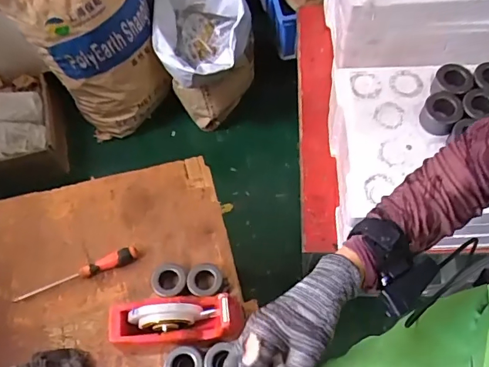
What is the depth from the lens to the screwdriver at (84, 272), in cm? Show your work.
Edge pixels: (12, 302), (138, 251)
True size across the line of sight ≈ 24.5 cm
Size in the image = √((138 - 12)² + (302 - 251)²) = 136 px
Focal length ≈ 460 px
Distance = focal length × true size / size in the image = 460 × 24.5 / 136 = 82.9 cm
